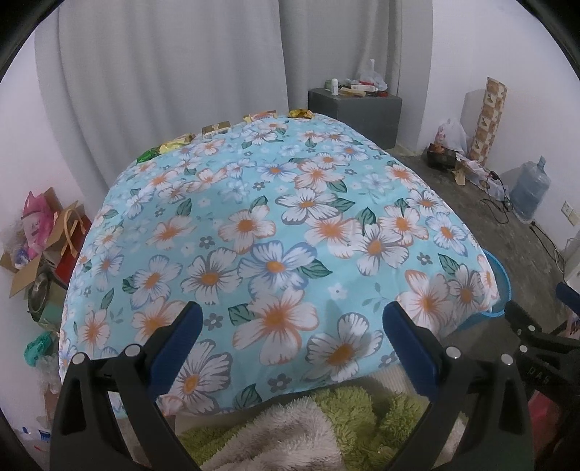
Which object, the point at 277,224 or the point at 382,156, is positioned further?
the point at 382,156

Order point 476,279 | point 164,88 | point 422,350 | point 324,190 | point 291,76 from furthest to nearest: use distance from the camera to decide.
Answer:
point 291,76 → point 164,88 → point 324,190 → point 476,279 → point 422,350

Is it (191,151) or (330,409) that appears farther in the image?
(191,151)

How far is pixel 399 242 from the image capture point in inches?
8.72

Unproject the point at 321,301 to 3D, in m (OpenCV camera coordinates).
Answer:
(0.026, 0.047, 0.178)

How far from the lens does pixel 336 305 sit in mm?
175

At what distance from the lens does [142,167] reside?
1.348 feet

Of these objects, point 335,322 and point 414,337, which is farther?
point 335,322

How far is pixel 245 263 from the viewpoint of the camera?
21.7 cm

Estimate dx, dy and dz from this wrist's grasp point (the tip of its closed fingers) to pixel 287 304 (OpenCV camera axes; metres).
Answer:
(-0.002, 0.015, 0.050)

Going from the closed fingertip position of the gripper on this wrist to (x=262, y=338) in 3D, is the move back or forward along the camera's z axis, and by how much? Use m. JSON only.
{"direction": "forward", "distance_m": 0.030}

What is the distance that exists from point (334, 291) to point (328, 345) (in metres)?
0.048

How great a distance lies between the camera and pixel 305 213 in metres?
0.260

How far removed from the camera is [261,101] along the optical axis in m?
1.043

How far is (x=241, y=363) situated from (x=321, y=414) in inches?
2.93

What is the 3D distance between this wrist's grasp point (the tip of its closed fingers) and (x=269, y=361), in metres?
0.056

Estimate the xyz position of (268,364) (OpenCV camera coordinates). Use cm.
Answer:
(-1.6, 8.8, 14.7)

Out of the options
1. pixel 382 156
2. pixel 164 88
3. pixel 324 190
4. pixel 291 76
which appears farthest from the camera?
pixel 291 76

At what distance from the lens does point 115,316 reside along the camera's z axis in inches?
7.00

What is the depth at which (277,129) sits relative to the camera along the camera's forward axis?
1.476 feet

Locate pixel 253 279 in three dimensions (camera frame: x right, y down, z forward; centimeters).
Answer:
(-3.3, 3.3, 20.3)

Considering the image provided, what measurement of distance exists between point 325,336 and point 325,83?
61.29 inches

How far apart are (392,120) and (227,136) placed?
1.281m

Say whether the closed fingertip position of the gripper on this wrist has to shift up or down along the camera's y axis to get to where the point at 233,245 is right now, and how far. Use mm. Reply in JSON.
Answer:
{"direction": "up", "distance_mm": 33}

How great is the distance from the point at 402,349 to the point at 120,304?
0.261 meters

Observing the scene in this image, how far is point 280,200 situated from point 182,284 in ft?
0.508

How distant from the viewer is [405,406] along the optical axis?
0.131 m
